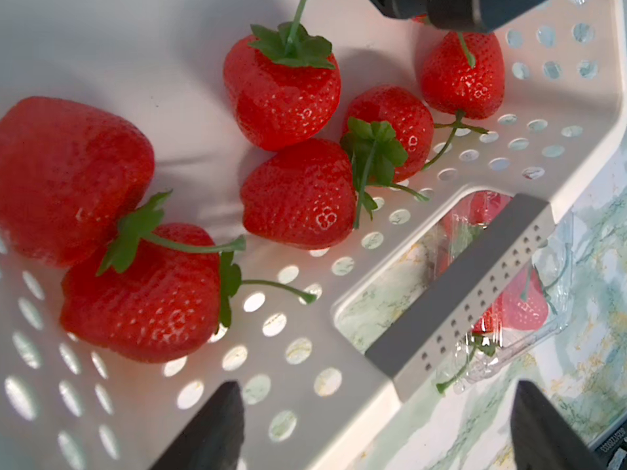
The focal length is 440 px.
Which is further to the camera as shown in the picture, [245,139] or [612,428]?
[612,428]

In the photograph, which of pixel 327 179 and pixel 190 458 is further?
pixel 327 179

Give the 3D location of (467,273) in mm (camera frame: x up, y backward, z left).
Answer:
(-11, -145, -52)

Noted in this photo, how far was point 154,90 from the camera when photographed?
0.152m

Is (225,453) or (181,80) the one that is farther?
(181,80)

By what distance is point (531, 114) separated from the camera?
193 mm

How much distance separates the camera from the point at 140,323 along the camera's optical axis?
137mm

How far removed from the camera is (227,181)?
17.4 cm

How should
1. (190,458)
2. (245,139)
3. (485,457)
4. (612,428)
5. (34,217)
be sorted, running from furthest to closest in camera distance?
(612,428)
(485,457)
(245,139)
(34,217)
(190,458)

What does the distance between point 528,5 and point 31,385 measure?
14.0 centimetres

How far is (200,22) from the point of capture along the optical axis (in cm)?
15.2

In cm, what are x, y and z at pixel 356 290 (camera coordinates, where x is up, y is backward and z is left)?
(-1.7, -15.8, -1.6)

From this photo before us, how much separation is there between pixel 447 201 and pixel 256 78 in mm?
88

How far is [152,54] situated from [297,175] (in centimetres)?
6.2

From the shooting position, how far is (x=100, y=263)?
0.136 m

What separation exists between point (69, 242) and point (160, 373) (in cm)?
5.0

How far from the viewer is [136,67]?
14.7 centimetres

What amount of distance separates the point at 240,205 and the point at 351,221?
45 millimetres

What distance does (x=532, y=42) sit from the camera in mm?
180

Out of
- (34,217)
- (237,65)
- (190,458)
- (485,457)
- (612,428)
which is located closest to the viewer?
(190,458)

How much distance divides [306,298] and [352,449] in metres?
0.048

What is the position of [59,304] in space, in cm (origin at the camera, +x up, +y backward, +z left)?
(-1.8, -14.9, 7.5)

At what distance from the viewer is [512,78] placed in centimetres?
19.9
